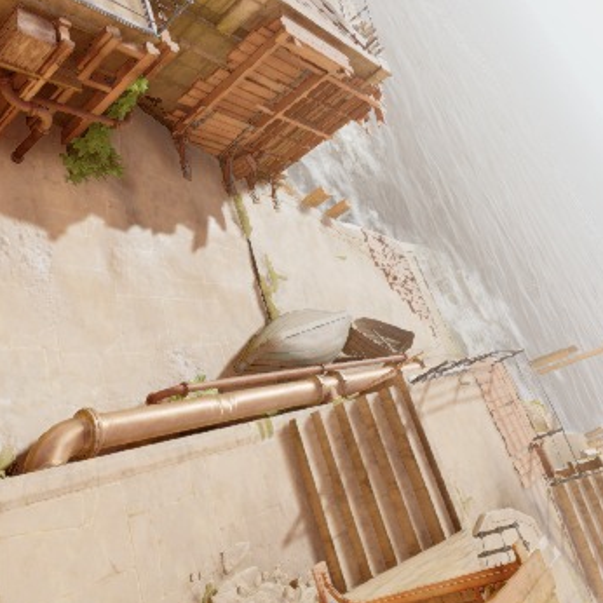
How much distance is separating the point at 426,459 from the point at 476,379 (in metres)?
3.80

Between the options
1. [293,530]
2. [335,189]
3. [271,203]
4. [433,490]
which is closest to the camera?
[293,530]

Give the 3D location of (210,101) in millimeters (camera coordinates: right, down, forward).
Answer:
(-2326, -5150, 13848)

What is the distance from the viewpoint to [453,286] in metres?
34.0

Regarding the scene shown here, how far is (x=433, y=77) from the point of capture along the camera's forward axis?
6067 centimetres

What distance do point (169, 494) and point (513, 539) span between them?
7.49m

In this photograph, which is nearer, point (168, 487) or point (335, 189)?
point (168, 487)

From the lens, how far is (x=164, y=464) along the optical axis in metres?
8.83

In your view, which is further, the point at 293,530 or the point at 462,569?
the point at 293,530

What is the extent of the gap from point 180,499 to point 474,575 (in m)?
4.39

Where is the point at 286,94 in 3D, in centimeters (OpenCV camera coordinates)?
(-40, -579, 1489)

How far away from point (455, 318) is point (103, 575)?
26631 mm

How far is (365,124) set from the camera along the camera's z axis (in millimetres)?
17332

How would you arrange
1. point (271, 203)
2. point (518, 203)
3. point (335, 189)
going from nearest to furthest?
1. point (271, 203)
2. point (335, 189)
3. point (518, 203)

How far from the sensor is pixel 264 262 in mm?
16122

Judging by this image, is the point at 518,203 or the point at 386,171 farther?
the point at 518,203

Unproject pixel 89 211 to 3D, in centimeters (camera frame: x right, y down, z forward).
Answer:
(-421, -188, 1141)

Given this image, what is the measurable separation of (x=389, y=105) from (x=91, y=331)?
38521 mm

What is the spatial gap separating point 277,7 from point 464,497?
1137cm

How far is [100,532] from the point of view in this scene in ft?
25.7

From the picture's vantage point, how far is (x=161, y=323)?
12.1 m

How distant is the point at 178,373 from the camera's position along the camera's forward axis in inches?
472

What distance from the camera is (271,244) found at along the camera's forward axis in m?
17.0
